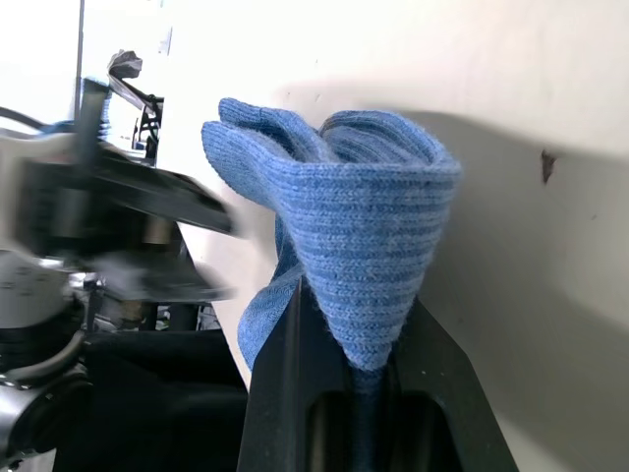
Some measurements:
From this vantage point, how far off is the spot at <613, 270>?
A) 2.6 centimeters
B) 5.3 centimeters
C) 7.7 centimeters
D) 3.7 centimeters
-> C)
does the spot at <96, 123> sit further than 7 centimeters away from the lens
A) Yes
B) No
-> A)
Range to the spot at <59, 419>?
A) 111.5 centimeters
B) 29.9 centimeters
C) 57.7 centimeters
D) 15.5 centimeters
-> B)
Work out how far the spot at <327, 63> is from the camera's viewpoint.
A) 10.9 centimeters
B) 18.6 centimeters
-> B)
